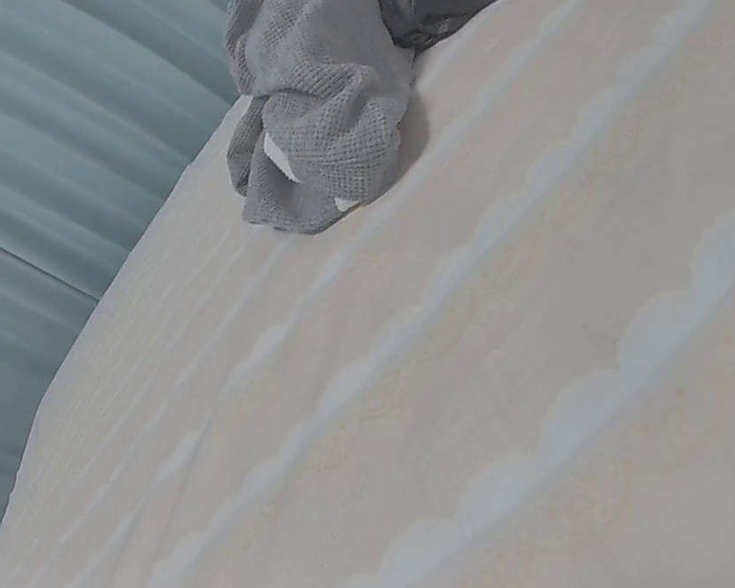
Input: 7 inches: is point (205,301) farther than that from the camera?
Output: yes
Input: Estimate how far from the lens point (419,305) is. Tell me briefly.
Output: Close to 7.0 inches.
Input: Ranking point (629,563) and point (528,467) by distance from the camera, which comes out farther? Tell me briefly.
Output: Point (528,467) sits farther back.
